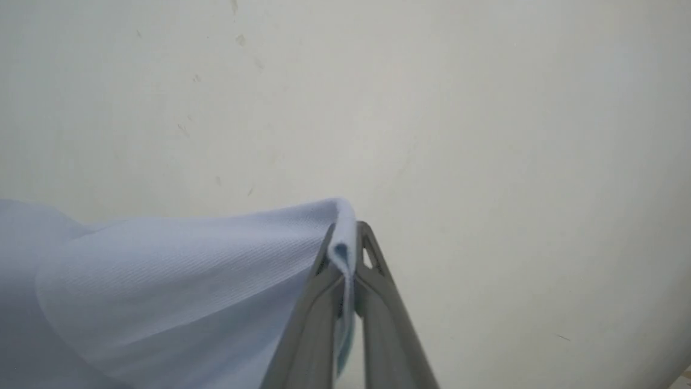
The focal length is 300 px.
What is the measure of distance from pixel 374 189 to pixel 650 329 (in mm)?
609

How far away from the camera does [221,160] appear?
0.536 meters

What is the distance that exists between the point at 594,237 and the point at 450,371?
376 millimetres

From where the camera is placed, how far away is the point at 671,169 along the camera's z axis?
0.471 m

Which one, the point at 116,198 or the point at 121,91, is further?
the point at 116,198

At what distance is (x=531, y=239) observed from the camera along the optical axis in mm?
521

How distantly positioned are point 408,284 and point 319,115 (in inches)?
13.78

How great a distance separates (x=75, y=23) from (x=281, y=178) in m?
0.452

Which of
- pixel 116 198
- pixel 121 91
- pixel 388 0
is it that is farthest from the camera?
pixel 116 198

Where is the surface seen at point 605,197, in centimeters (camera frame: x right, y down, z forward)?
(45.0, 0.5, 49.2)

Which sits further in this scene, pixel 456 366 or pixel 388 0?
pixel 456 366

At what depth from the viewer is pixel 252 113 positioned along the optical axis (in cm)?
51.3

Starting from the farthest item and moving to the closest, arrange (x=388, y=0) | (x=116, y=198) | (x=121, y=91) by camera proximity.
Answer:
(x=116, y=198) → (x=121, y=91) → (x=388, y=0)

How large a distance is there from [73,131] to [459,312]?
0.808 meters

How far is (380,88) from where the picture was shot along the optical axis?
49.1 cm

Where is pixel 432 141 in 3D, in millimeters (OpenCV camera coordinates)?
(147, -89, 498)

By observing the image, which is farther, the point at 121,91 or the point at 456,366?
the point at 456,366

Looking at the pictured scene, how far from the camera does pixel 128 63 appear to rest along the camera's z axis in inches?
20.11

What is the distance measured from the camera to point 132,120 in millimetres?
533

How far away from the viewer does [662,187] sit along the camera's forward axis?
47.9 cm

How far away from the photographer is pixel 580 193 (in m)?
0.494

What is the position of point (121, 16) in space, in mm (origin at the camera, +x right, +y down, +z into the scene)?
(-382, -304, 494)

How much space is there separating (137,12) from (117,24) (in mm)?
43
